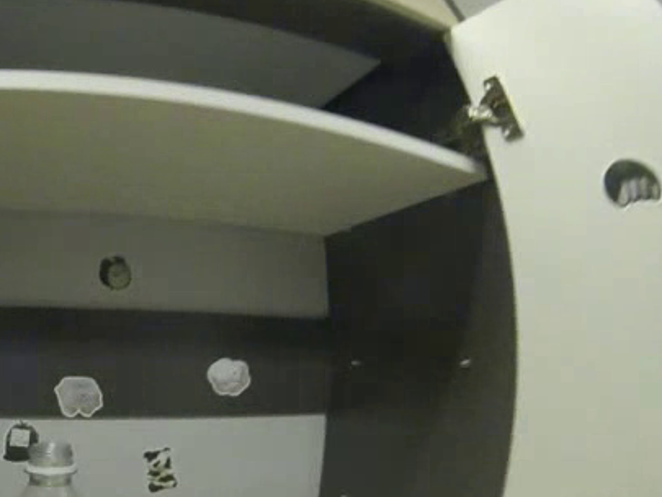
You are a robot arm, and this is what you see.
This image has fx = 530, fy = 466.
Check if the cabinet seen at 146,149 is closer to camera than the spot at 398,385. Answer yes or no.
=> yes
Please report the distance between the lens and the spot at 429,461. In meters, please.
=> around 0.424m
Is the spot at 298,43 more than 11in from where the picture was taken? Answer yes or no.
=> yes
